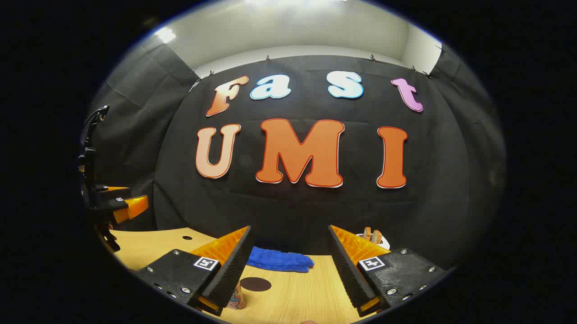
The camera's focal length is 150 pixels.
**Depth order question: does the spot at pixel (377, 188) come after the spot at pixel (326, 84) going away from the camera?**
no

**From this vantage point, how far off is the spot at pixel (364, 66) in millimeters?**
626 mm

**hey which is further back, the spot at pixel (372, 69) or the spot at pixel (319, 173)**
the spot at pixel (372, 69)

**Depth of the spot at pixel (313, 112) from the viewer in millimeters?**
589 mm

**What is the depth value of the spot at pixel (320, 105) in millimeters?**
592 mm

**Please estimate how far the spot at pixel (326, 84) lies from the spot at pixel (319, 173). I need it in millimeters.**
523 mm

**Calculate the distance from the spot at pixel (313, 112) to the spot at pixel (364, 66). I need it in millimeters.**
601 mm

